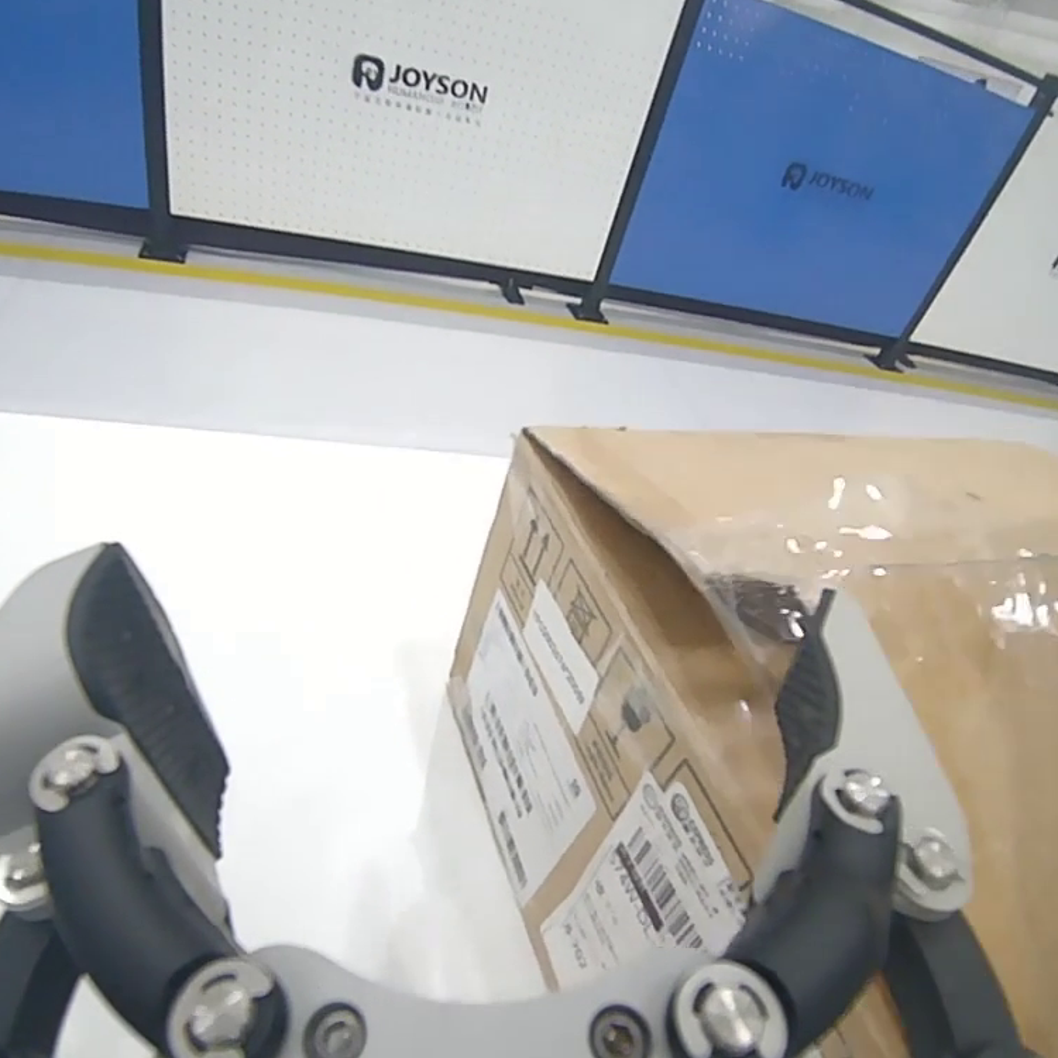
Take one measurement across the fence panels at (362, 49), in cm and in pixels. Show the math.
Physical span ≈ 146.1 cm
Opposite edges: (162, 10), (652, 106)
Apparent span = √((652 − 162)² + (106 − 10)²) = 499 px
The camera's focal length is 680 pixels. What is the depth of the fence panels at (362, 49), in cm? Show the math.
Distance from the camera = focal length × physical span / apparent span = 680 × 146.1 / 499 = 199.1 cm
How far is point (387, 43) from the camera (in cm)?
187.0
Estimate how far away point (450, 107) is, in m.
2.02
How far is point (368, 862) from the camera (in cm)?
29.1
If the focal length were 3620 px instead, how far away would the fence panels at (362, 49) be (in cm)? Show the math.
Distance from the camera = focal length × physical span / apparent span = 3620 × 146.1 / 499 = 1059.9 cm
